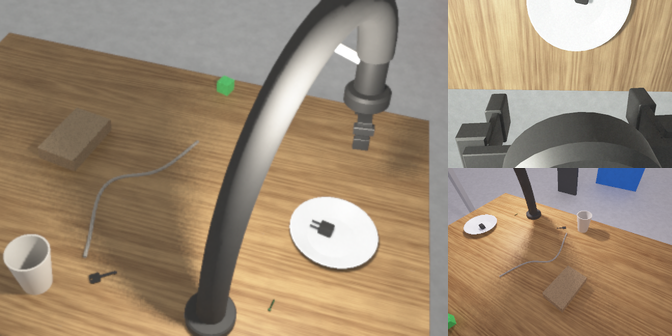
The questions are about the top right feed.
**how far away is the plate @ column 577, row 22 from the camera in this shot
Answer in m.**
0.443

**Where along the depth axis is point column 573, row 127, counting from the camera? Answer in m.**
0.086

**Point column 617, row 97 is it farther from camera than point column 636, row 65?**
yes

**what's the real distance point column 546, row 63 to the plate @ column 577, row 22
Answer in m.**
0.105

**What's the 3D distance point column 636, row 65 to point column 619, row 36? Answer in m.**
0.075

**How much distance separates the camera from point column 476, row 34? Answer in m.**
0.458

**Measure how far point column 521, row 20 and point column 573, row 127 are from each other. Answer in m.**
0.389

